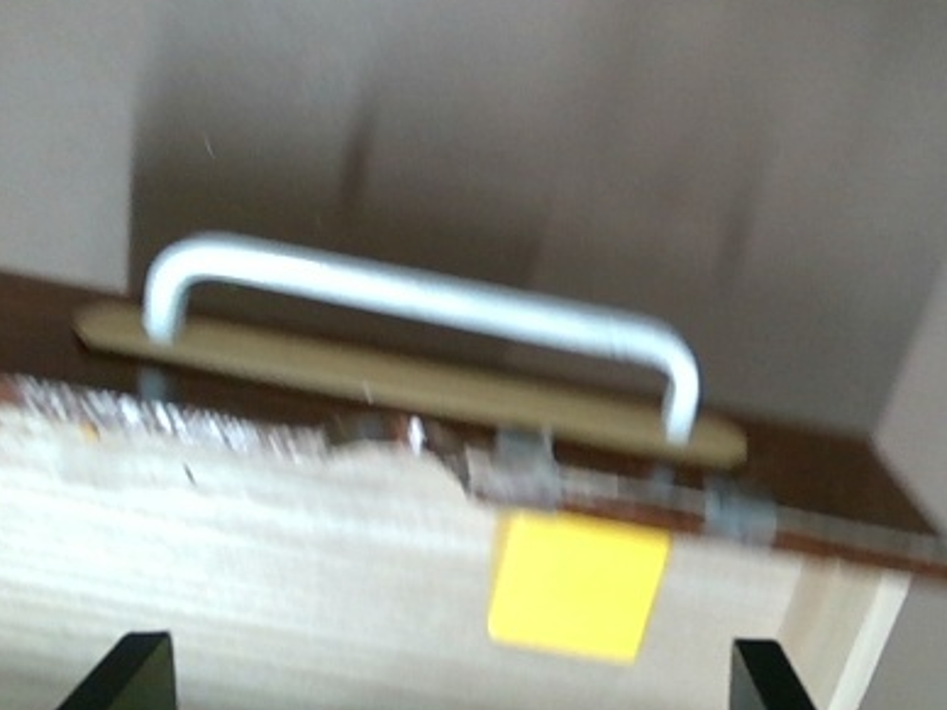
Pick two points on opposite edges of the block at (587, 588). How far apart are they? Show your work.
Actual size ≈ 5.2 cm
Endpoints: (493, 573), (654, 600)
Apparent size = √((654 − 493)² + (600 − 573)²) = 163 px
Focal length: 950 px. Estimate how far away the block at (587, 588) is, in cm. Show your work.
Distance = focal length × actual size ÷ apparent size = 950 × 5.2 ÷ 163 = 30.3 cm
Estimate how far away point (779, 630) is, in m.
0.357
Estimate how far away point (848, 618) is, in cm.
30.6
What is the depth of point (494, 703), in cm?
37.1
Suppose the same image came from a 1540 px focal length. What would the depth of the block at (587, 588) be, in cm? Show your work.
Distance = focal length × actual size ÷ apparent size = 1540 × 5.2 ÷ 163 = 49.1 cm
